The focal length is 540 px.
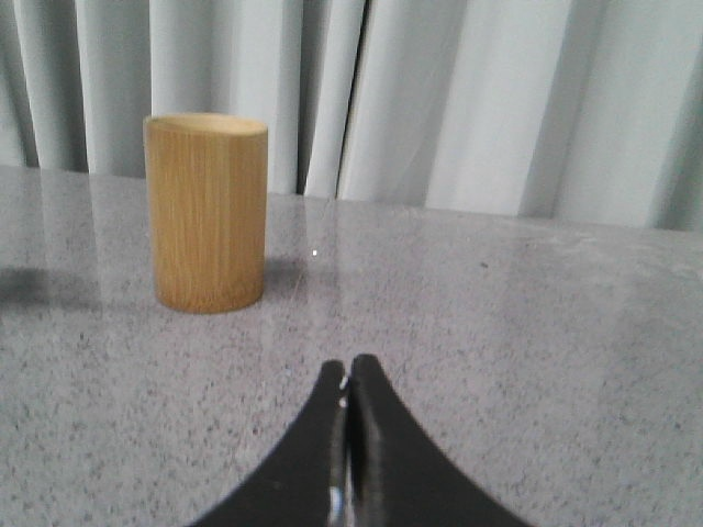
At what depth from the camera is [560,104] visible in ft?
2.160

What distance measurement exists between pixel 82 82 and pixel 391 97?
383 mm

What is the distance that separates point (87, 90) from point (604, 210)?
0.678 meters

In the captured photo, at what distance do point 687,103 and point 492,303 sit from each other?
0.413 m

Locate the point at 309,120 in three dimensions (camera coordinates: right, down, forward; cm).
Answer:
(-4.9, -16.6, 69.0)

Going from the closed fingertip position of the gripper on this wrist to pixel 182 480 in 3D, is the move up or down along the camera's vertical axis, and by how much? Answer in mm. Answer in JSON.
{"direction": "down", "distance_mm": 68}

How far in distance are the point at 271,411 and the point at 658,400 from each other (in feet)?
0.756

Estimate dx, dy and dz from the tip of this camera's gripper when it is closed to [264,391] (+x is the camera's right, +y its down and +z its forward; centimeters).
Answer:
(-5.0, 4.7, 18.6)

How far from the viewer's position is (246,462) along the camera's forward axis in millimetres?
250

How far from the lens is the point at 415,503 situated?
2.54 inches

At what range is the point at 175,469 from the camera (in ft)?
0.797

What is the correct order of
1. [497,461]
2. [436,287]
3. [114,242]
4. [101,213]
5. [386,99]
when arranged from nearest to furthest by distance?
[497,461], [436,287], [114,242], [101,213], [386,99]

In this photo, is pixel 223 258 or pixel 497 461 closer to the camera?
pixel 497 461

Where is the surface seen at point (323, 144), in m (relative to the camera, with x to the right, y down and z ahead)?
(-0.031, -0.134, 0.683)

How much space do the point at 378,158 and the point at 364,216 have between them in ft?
0.322

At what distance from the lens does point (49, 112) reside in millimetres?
696

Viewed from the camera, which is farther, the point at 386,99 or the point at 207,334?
the point at 386,99

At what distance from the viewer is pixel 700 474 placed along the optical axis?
268 millimetres

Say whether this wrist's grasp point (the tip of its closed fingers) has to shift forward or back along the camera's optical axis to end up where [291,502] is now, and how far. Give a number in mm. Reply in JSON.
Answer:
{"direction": "back", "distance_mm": 52}

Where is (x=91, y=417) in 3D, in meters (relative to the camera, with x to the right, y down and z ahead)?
(-0.127, 0.083, 0.270)

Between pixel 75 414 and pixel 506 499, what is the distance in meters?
0.210

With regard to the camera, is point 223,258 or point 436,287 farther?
point 436,287

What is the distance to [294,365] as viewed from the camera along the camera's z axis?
1.078 feet

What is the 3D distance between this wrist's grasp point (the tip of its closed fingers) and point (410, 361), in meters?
0.234

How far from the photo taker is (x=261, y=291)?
0.413 m

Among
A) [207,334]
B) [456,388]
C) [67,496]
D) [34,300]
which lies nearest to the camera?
[67,496]

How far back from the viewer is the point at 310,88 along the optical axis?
2.226 ft
